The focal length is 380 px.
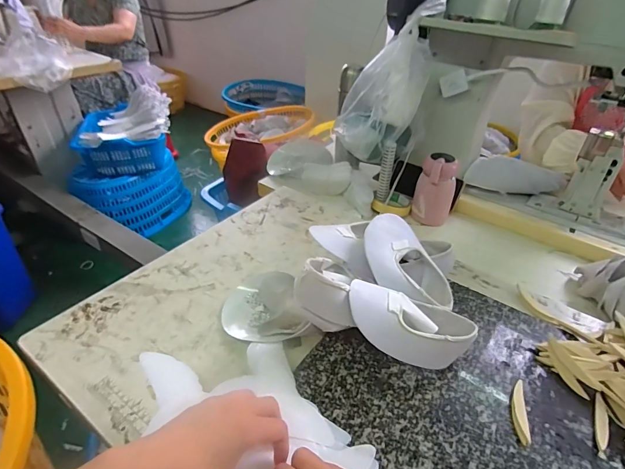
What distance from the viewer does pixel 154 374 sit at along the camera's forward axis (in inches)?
15.55

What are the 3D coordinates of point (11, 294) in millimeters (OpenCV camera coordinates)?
(-1414, 288, 1828)

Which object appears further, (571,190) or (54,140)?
(54,140)

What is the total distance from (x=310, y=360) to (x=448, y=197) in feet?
1.583

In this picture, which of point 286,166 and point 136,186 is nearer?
point 286,166

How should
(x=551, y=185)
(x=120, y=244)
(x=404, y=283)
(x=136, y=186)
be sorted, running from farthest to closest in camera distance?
1. (x=136, y=186)
2. (x=120, y=244)
3. (x=551, y=185)
4. (x=404, y=283)

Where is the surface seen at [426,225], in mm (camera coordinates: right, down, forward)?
(246, -17, 802)

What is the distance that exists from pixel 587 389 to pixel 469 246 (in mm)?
361

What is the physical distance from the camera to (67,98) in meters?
2.277

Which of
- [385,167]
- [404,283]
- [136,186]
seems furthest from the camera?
[136,186]

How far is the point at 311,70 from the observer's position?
259.4cm

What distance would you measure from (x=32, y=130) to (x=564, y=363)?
270.0 cm

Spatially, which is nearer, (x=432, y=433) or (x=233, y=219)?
(x=432, y=433)

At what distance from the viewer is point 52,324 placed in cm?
53.7

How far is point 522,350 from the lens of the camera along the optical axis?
0.484 metres

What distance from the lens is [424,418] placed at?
0.409 m

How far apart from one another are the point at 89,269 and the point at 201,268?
1714mm

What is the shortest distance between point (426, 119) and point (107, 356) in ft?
2.522

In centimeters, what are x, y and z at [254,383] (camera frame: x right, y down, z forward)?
(-6.6, 17.1, 42.6)

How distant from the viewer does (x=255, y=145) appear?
3.518 ft

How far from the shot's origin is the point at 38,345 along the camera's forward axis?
1.655 feet

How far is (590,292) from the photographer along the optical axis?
0.597 metres

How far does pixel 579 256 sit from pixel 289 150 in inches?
27.85
